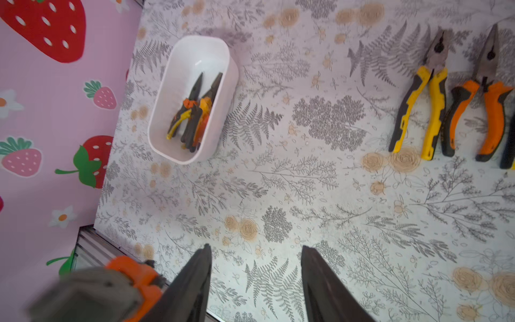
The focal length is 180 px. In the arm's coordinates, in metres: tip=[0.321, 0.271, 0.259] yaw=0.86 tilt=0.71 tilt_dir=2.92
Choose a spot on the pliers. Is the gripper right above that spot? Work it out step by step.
Pliers: pixel (431, 73)
Spot straight below the gripper: (306, 209)
Gap right in the picture ≈ 0.184 m
Gap up in the picture ≈ 0.190 m
Picture right, in the arm's axes = (cos(yaw), sin(yaw)) = (cos(0.86), sin(0.86)) = (0.652, 0.758)
Picture up, in the arm's axes = (-sin(yaw), cos(yaw)) = (-0.758, 0.652)
Move = gap right × picture right + gap up × picture up = 0.184 × (0.652, 0.758) + 0.190 × (-0.758, 0.652) = (-0.024, 0.263) m
Goal = tip + move = (0.321, 0.271) + (-0.024, 0.263) = (0.297, 0.534) m
Distance to move = √((-0.024)² + 0.263²) = 0.264 m
Lined up (within 0.02 m)? 0.264 ≥ 0.02, so no
